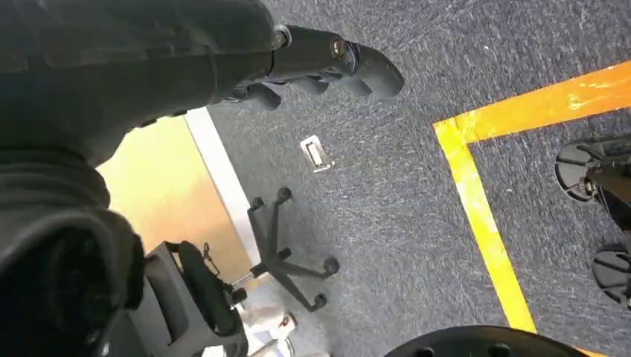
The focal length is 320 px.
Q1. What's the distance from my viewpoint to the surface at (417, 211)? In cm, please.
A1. 38.7 cm or so.

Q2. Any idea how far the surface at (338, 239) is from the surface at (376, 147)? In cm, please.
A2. That's roughly 17.2 cm.

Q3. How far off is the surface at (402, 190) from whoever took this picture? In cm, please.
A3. That's 39.1 cm.

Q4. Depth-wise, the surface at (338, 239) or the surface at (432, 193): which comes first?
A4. The surface at (432, 193), I think.

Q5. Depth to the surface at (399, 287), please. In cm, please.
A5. The surface at (399, 287) sits about 44.8 cm away.

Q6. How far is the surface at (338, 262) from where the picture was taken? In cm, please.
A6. Around 51.4 cm.

